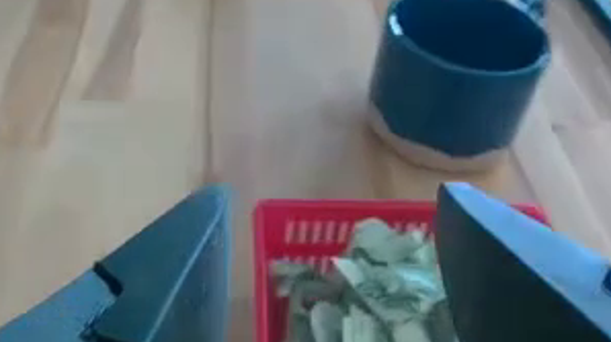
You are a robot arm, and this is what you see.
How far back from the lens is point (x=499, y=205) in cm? ~9.6 cm
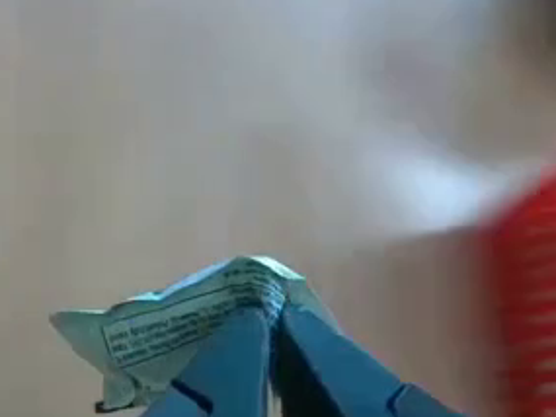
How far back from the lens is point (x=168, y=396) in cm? ~7.1 cm
